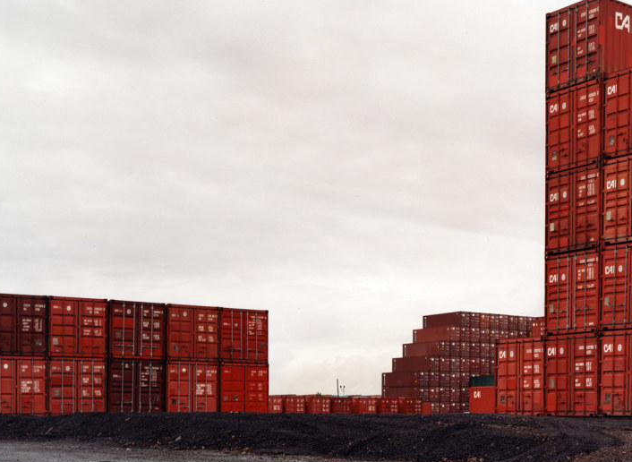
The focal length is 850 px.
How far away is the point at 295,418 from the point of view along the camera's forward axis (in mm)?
26412

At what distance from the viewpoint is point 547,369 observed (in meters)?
26.6

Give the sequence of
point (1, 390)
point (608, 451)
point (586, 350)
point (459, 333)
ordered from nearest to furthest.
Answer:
point (608, 451)
point (586, 350)
point (1, 390)
point (459, 333)

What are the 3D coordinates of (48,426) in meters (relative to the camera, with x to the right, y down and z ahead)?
(-10.05, 7.35, 31.98)

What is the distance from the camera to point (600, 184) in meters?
26.0

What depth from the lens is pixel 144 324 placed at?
38271 mm

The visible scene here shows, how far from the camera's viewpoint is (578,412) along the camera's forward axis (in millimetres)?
25496

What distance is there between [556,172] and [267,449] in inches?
498

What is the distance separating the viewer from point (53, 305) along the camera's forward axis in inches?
1432

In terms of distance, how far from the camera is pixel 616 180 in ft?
83.8

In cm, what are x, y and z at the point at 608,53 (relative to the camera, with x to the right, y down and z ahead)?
(912, -555, 2664)

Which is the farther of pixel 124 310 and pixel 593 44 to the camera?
pixel 124 310

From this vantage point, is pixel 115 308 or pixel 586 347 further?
pixel 115 308

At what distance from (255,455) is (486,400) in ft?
49.3

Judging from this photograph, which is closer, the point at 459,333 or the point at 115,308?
the point at 115,308

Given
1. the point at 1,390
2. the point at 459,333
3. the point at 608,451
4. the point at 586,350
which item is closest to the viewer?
the point at 608,451

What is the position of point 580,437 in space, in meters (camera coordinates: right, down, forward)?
(6.10, 4.76, 19.70)

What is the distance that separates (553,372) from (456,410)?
98.0ft

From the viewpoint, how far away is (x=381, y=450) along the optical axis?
21.5m

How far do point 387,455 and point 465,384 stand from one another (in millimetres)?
37112

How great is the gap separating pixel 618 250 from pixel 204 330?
66.9 feet

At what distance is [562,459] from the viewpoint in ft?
59.5

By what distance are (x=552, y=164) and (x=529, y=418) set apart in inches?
352
